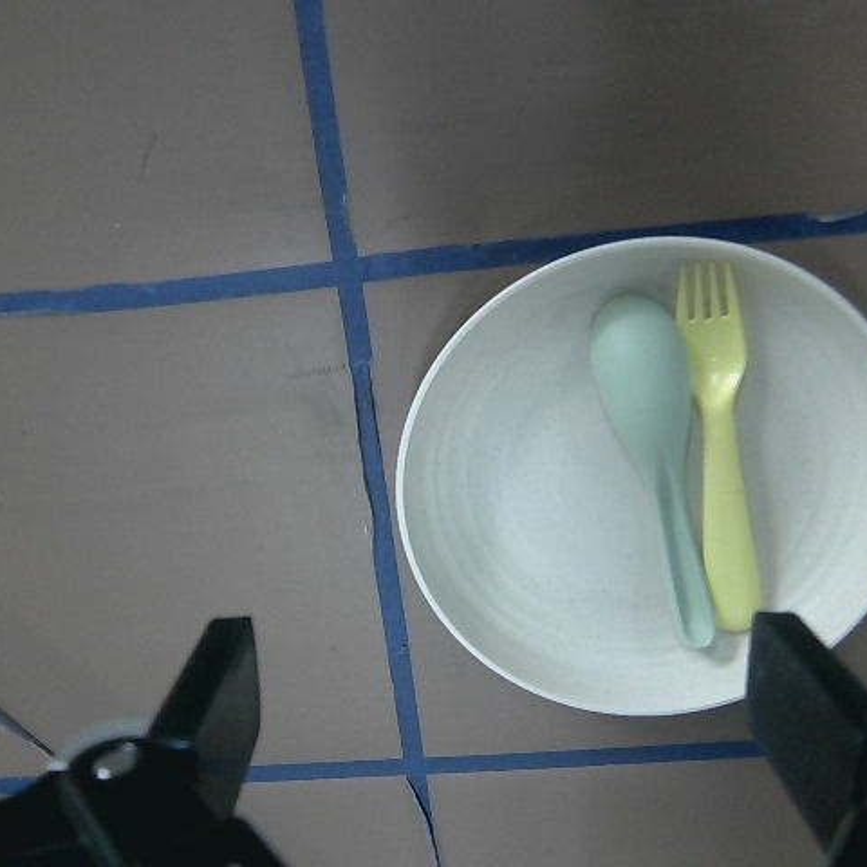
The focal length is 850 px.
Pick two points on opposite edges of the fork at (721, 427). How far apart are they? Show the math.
Physical size ≈ 15.0 cm
Edge pixels: (703, 262), (745, 630)
Size in pixels = √((745 - 703)² + (630 - 262)²) = 370 px
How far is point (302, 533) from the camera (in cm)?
35.7
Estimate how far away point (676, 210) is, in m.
0.30
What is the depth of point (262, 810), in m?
0.41
